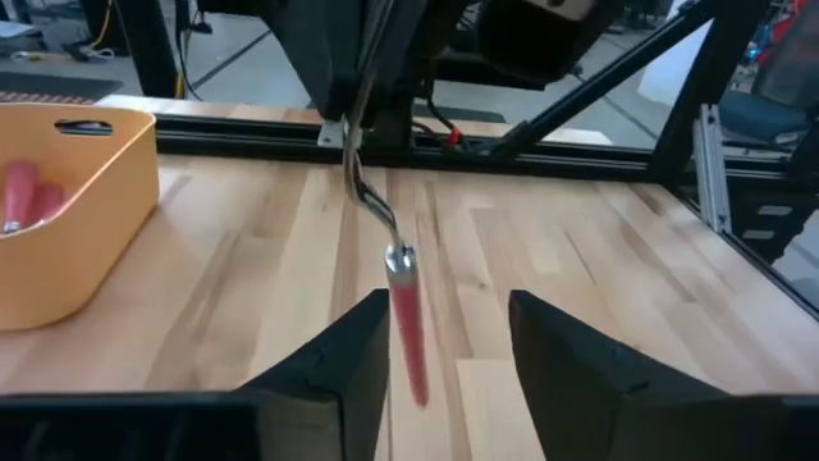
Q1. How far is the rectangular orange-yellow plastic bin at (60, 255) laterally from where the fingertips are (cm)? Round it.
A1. The sideways correction needed to align the end effector with the rectangular orange-yellow plastic bin at (60, 255) is 22cm left.

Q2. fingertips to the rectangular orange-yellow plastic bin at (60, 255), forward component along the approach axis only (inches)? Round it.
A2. Moving straight along its axis, the tool tip reaches the level of the rectangular orange-yellow plastic bin at (60, 255) after 5in.

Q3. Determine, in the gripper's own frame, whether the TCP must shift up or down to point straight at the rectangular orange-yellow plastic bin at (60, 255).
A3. In the gripper frame, the vertical direction toward the rectangular orange-yellow plastic bin at (60, 255) is down.

